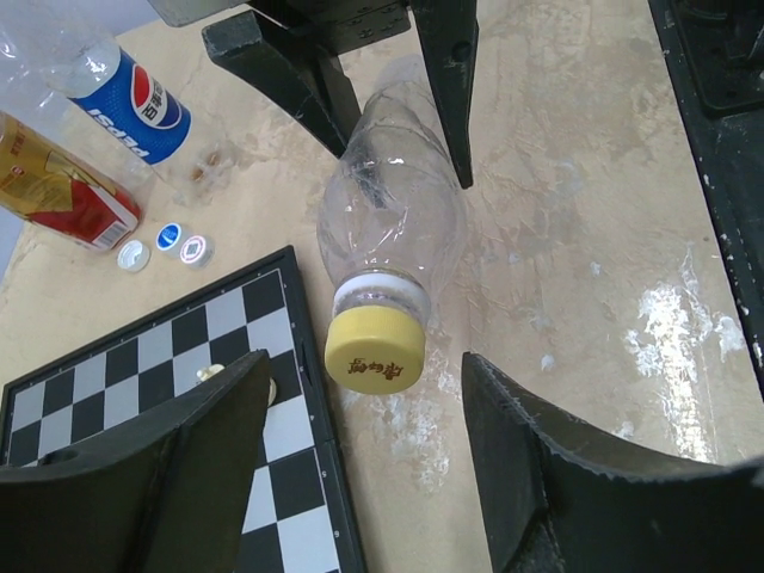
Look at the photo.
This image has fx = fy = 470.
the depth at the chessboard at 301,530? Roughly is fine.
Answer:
roughly 28 cm
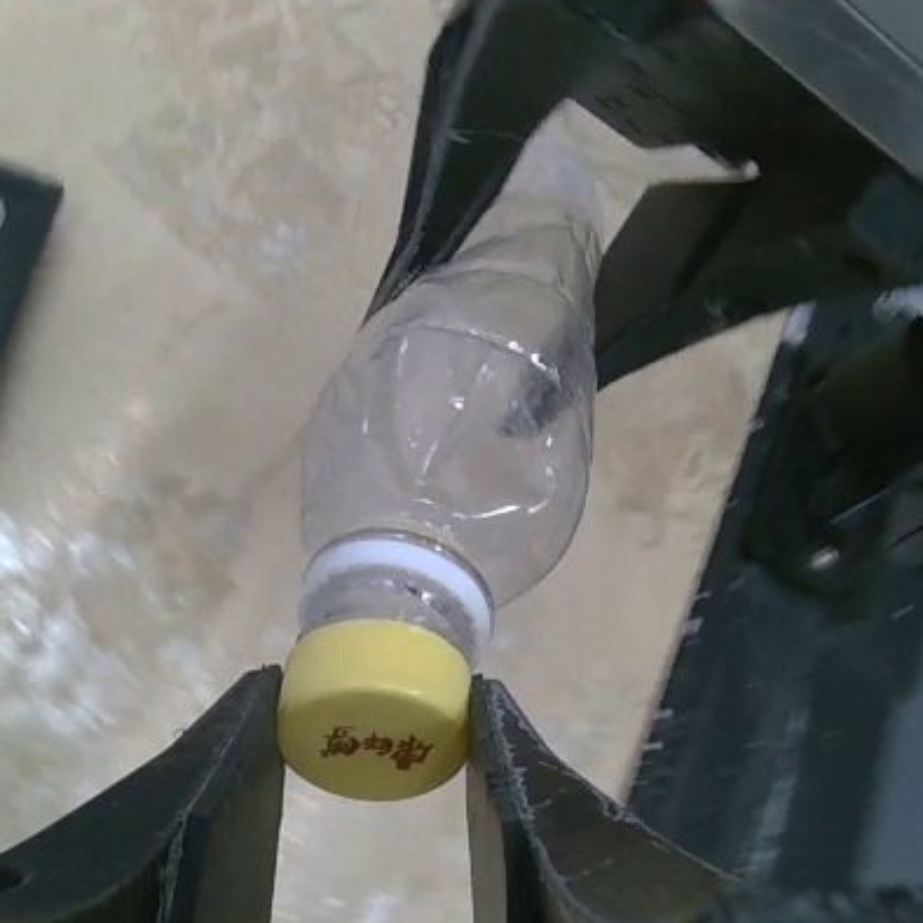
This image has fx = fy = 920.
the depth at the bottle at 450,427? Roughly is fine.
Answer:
roughly 16 cm
